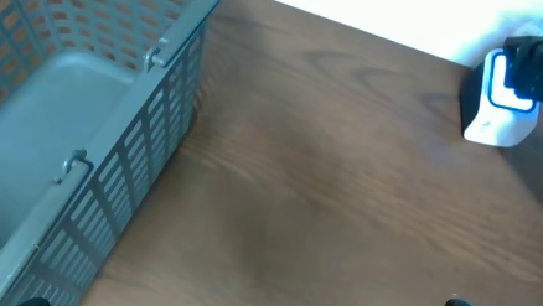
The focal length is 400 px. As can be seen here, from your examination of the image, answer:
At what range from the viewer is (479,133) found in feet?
2.090

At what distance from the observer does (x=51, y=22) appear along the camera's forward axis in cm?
52.4

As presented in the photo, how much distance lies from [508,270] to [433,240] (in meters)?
0.108

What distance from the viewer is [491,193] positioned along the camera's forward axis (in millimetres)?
613

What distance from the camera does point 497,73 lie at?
2.032 feet

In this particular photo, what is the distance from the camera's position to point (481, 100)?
2.010ft

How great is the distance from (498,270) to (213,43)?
1.760 feet

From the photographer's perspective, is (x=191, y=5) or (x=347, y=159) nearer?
(x=191, y=5)

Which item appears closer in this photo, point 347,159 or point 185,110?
point 185,110

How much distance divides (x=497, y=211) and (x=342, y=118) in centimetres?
26.0

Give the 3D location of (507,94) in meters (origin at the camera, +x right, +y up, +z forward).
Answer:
(0.340, 0.083, 0.613)

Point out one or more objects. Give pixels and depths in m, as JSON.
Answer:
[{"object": "scanner", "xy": [497, 103], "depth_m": 0.609}]

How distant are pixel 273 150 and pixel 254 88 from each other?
11.2 cm

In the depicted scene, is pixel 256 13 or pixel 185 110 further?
pixel 256 13

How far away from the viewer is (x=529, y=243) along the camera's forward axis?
0.583m

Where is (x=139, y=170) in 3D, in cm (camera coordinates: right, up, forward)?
(-13.2, -1.7, 39.2)

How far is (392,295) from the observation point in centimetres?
51.3

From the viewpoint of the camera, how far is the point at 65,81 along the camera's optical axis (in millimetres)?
564
